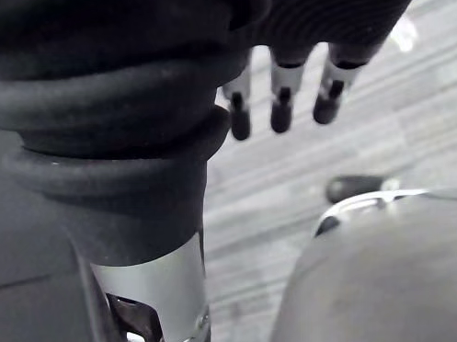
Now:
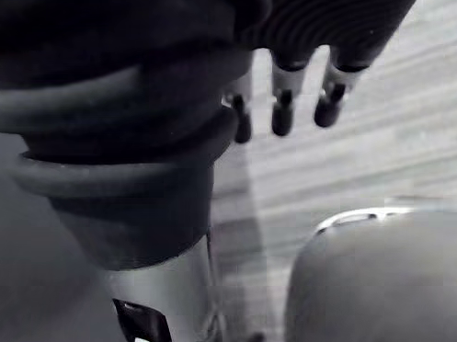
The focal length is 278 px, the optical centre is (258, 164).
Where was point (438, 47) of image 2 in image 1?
hidden
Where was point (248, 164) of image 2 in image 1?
hidden
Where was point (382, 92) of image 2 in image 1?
[277, 149]
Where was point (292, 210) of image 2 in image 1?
[210, 267]
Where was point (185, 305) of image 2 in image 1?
on the gripper
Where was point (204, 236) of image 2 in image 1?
on the gripper
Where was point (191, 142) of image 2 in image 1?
on the gripper
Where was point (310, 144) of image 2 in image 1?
[220, 202]
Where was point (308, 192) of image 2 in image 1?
[222, 249]
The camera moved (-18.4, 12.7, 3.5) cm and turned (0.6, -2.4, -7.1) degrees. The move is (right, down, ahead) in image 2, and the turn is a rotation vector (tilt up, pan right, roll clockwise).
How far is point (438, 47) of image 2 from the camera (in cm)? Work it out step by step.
Match in image 1: hidden, so can't triangulate
Depth by eye ~ 54.2 cm
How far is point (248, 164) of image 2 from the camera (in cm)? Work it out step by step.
Match in image 1: hidden, so can't triangulate
Depth by eye ~ 65.1 cm
